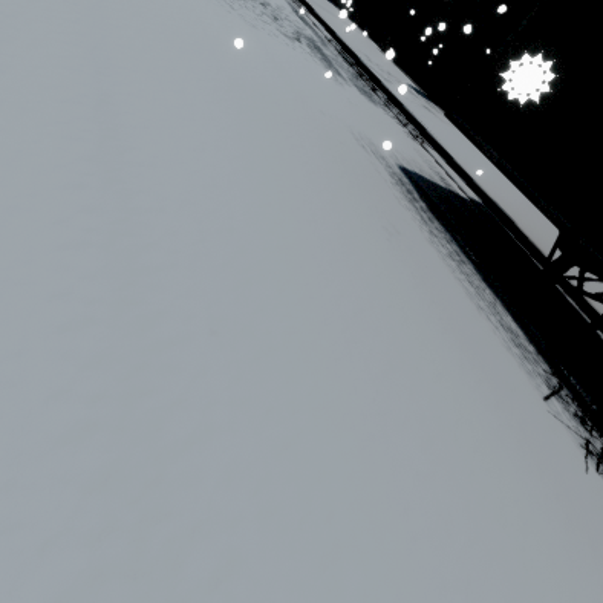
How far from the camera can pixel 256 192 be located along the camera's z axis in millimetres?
4987

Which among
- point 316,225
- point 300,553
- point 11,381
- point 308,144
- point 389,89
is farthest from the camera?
point 389,89

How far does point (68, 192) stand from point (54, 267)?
2.59ft

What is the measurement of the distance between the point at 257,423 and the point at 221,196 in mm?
2363

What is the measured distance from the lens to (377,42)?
21397mm

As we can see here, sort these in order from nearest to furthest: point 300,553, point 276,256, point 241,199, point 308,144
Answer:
point 300,553
point 276,256
point 241,199
point 308,144

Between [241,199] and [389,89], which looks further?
[389,89]

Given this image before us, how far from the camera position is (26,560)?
5.93 feet

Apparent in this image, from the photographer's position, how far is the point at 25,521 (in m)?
1.88

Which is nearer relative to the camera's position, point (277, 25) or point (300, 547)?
point (300, 547)

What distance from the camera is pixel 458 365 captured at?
5.03 m

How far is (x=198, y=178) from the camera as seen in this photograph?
177 inches

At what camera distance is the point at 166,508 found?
7.40 feet

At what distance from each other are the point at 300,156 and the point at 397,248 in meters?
1.78

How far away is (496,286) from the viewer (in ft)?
24.8

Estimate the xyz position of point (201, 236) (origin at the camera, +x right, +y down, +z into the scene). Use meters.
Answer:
(-0.82, -0.54, 3.87)

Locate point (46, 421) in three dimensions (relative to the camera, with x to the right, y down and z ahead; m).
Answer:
(-1.16, 0.54, 2.17)

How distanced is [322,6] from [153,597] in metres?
22.6

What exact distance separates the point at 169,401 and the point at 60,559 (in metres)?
0.91

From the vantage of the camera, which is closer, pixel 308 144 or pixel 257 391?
pixel 257 391

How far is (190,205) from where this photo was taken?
4075mm

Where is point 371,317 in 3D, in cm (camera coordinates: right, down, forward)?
(62, 13, 462)

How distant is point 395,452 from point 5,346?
2.56 m
